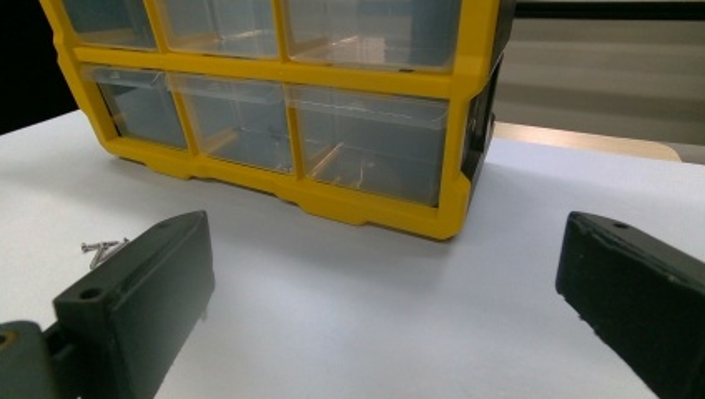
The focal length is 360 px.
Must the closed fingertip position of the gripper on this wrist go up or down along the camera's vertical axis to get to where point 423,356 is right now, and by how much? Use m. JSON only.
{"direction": "down", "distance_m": 0.079}

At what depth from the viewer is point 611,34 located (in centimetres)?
121.4

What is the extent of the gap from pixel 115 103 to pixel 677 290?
447 millimetres

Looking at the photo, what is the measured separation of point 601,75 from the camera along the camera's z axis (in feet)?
4.209

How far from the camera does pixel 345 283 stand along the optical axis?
243 mm

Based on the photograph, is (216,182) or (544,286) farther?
(216,182)

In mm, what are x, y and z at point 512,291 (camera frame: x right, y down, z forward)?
(104, 60, 232)

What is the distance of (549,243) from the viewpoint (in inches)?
10.56

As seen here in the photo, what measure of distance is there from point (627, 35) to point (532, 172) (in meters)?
1.241

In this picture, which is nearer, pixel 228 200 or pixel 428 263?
pixel 428 263

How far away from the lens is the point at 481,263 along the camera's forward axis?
254 mm

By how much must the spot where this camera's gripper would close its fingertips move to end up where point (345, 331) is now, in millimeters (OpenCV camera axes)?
(-13, 71, 98)

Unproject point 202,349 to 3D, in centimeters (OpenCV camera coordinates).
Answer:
(-8.4, 8.5, 20.3)

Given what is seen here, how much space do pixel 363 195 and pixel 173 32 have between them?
201mm

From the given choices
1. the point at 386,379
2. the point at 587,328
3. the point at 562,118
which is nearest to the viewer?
the point at 386,379

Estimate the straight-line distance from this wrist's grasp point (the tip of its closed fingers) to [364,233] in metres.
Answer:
0.176

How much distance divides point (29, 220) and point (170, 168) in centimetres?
12.1

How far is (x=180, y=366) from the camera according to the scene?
19.5cm

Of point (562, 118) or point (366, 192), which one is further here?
point (562, 118)

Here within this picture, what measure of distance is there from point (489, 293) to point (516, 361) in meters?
0.047

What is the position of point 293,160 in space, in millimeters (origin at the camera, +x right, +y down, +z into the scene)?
(-47, -31, 294)

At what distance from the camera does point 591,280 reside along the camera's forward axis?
0.263 feet

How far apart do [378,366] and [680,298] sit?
0.154 m

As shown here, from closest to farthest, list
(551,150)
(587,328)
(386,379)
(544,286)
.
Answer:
1. (386,379)
2. (587,328)
3. (544,286)
4. (551,150)

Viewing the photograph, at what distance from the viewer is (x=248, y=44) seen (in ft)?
0.861

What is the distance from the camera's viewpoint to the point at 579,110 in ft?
4.477

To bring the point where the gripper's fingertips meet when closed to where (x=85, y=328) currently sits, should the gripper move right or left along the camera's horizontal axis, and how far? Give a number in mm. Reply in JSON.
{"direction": "left", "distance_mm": 51}
